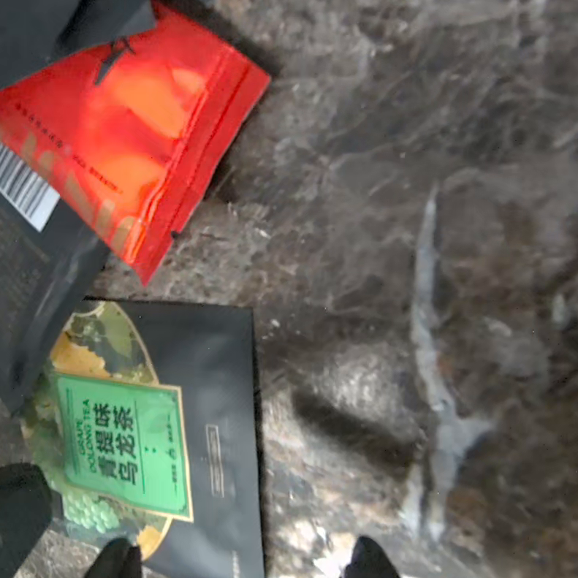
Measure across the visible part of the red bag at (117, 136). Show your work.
Real size ≈ 5.3 cm
Edges: (61, 194), (216, 36)
Size in pixels = √((216 − 61)² + (194 − 36)²) = 221 px
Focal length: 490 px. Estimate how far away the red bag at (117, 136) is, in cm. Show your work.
Distance = focal length × real size / size in pixels = 490 × 5.3 / 221 = 11.8 cm
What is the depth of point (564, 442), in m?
0.092
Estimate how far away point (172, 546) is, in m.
0.150
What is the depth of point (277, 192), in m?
0.112
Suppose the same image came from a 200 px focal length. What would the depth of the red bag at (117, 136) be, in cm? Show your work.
Distance = focal length × real size / size in pixels = 200 × 5.3 / 221 = 4.8 cm
